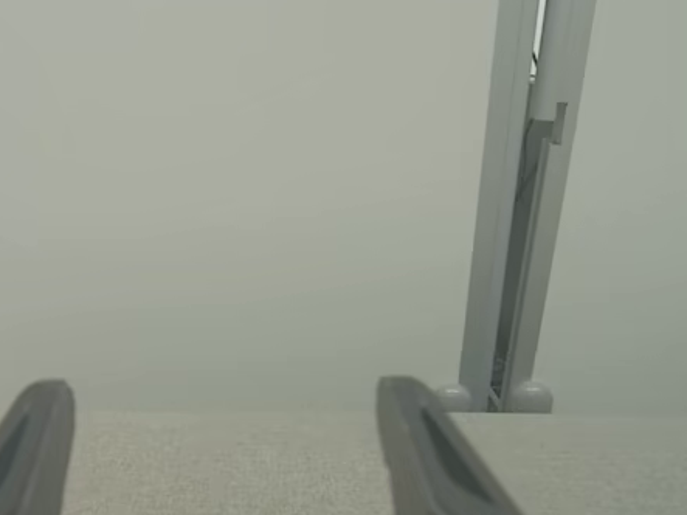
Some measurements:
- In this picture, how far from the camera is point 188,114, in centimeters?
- 65.9 cm
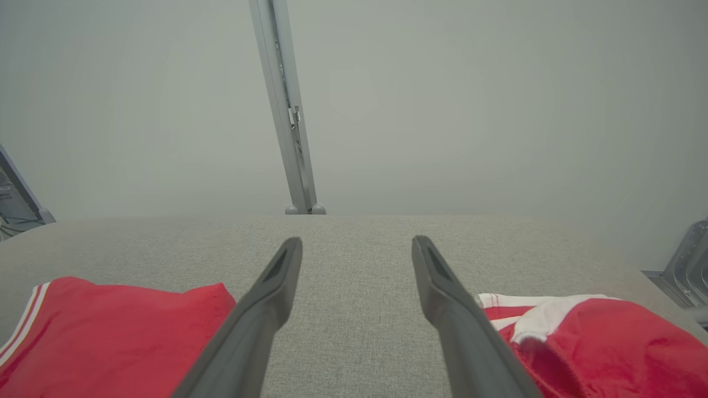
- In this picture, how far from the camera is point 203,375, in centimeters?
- 5.6 cm
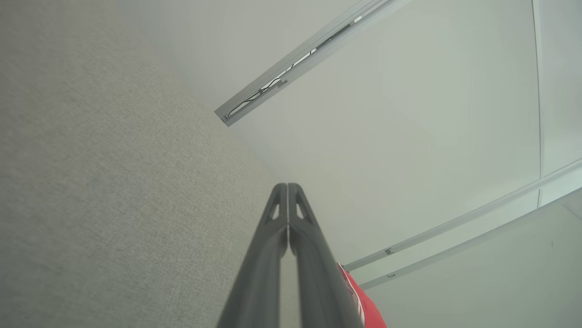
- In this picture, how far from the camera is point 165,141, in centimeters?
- 24.8 cm
